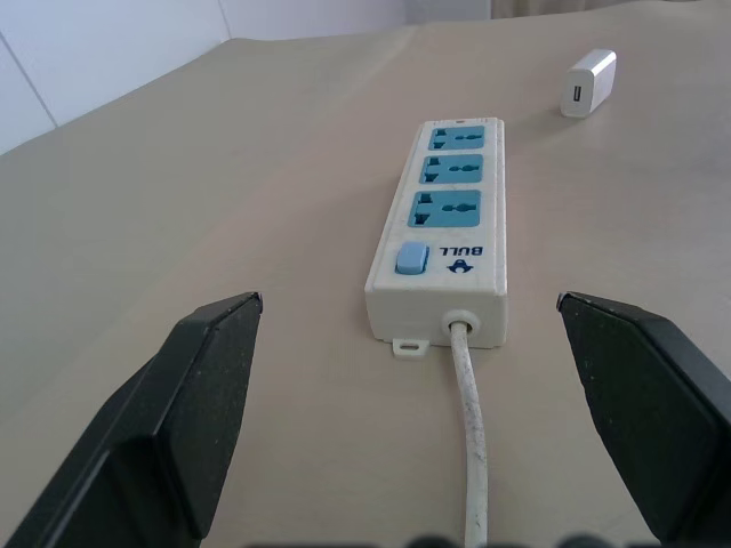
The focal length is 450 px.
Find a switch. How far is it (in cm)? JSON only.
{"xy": [412, 257], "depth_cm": 18.1}
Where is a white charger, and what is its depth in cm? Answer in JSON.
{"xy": [589, 79], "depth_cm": 32.3}
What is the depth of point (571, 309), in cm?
9.8
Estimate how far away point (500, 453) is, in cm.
15.2
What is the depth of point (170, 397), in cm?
6.1
